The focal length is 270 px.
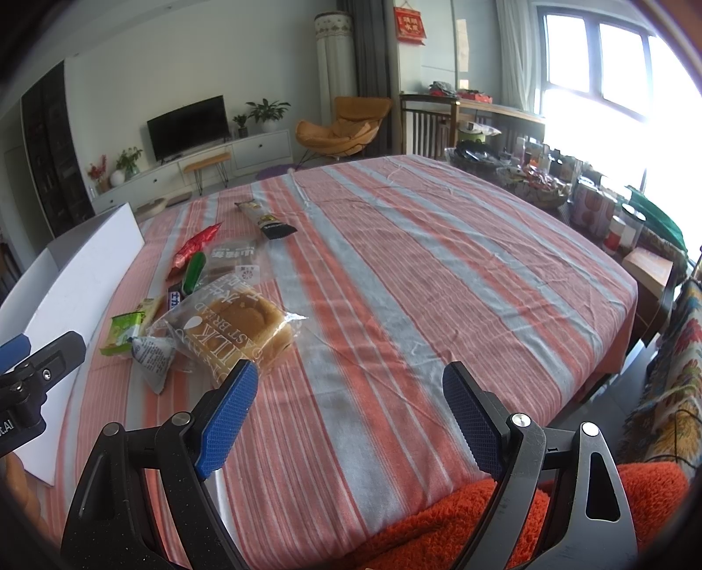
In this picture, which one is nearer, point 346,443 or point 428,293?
point 346,443

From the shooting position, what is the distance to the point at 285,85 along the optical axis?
2224 millimetres

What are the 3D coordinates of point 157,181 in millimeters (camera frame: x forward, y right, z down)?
(2125, -1968, -1120)

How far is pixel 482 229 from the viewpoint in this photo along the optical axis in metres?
0.374

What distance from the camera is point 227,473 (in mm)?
146

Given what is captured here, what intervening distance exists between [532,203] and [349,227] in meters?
0.560

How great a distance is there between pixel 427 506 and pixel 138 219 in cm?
290.0

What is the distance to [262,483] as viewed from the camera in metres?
0.142

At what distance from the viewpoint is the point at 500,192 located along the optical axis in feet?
1.635

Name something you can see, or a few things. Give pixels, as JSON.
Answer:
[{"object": "orange fuzzy fabric", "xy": [461, 521]}]

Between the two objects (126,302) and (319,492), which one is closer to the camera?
(319,492)

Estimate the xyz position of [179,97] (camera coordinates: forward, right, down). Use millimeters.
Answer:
(1840, -1726, -1984)

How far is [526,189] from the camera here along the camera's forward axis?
0.592m

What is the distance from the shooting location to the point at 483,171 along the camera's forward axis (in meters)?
0.742

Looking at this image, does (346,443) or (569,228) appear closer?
(346,443)

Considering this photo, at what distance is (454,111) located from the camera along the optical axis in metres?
1.520

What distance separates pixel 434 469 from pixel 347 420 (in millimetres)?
72

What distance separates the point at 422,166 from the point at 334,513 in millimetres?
726
